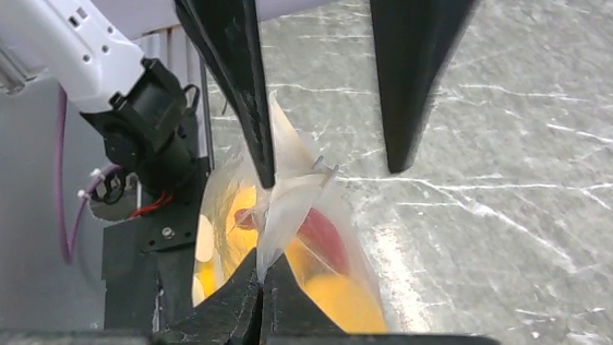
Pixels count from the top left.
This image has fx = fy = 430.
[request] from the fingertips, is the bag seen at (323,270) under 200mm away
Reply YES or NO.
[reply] YES
